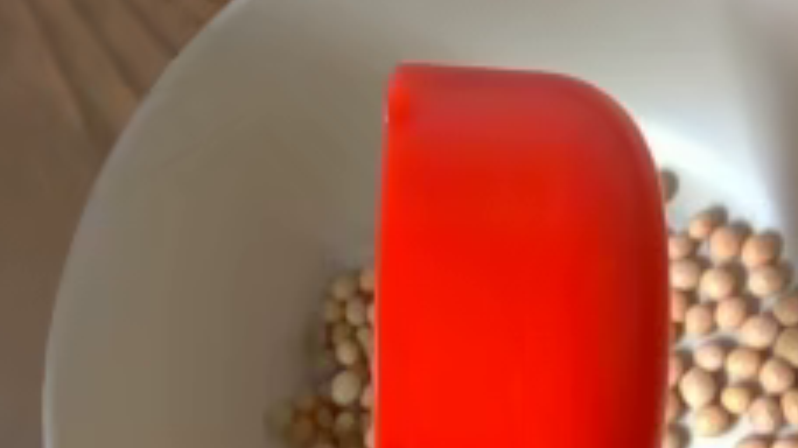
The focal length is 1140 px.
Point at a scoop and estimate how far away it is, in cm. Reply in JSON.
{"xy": [519, 253], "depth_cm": 10.1}
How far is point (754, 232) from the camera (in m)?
0.23
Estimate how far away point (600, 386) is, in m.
0.10
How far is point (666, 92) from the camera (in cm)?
22.6
